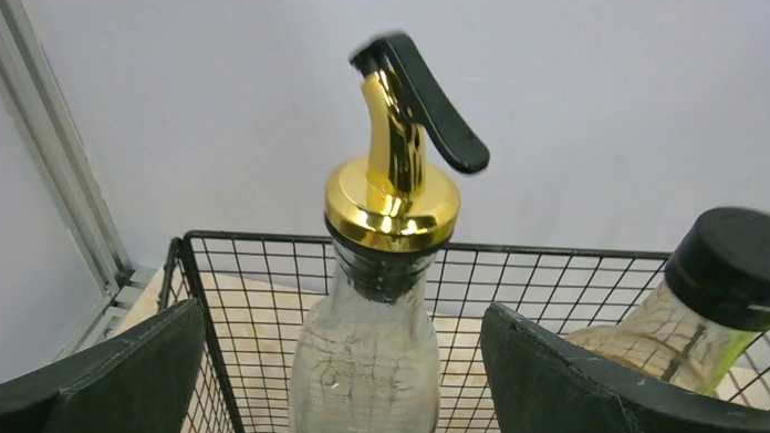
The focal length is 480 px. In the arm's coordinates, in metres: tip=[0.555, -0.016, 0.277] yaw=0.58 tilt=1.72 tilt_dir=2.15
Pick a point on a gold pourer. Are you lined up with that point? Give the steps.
Gold pourer: pixel (392, 203)
Spot straight below the gripper: (337, 314)
Error right in the image ≈ 0.013 m
Error up in the image ≈ -0.005 m, ignoring height (the point only appears above the landing spot because of the viewpoint)
Image right, in the arm's axes = (cos(yaw), sin(yaw)) = (cos(0.58), sin(0.58)) = (0.836, 0.548)
Image up, in the arm's axes = (-sin(yaw), cos(yaw)) = (-0.548, 0.836)
Move = error right * image right + error up * image up = 0.013 * (0.836, 0.548) + (-0.005) * (-0.548, 0.836) = (0.014, 0.003) m
Target = tip + move = (0.555, -0.016) + (0.014, 0.003) = (0.569, -0.013) m
Distance to move = sqrt(0.014^2 + 0.003^2) = 0.014 m
Lined up (within 0.02 m)? 0.014 < 0.02, so yes
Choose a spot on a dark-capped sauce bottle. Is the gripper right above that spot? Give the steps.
Dark-capped sauce bottle: pixel (713, 297)
Spot straight below the gripper: (337, 314)
Error right in the image ≈ 0.104 m
Error up in the image ≈ -0.009 m, ignoring height (the point only appears above the landing spot because of the viewpoint)
Image right, in the arm's axes = (cos(yaw), sin(yaw)) = (cos(0.58), sin(0.58)) = (0.836, 0.548)
Image up, in the arm's axes = (-sin(yaw), cos(yaw)) = (-0.548, 0.836)
Move = error right * image right + error up * image up = 0.104 * (0.836, 0.548) + (-0.009) * (-0.548, 0.836) = (0.092, 0.049) m
Target = tip + move = (0.555, -0.016) + (0.092, 0.049) = (0.647, 0.033) m
Distance to move = sqrt(0.092^2 + 0.049^2) = 0.104 m
Lined up (within 0.02 m)? 0.104 >= 0.02, so no
